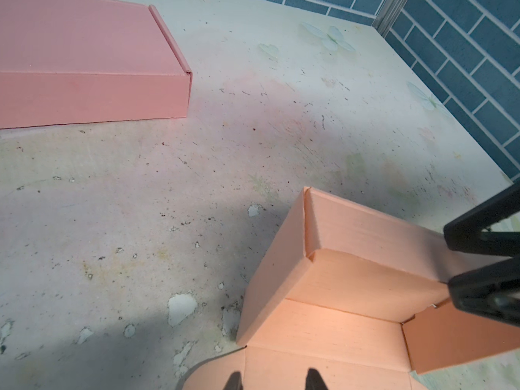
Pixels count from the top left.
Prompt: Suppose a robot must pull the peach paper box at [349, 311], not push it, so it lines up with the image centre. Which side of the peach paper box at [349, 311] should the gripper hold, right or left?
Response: left

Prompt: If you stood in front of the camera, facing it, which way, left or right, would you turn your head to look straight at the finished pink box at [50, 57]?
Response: right

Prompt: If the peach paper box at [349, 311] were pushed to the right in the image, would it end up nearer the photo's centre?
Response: no

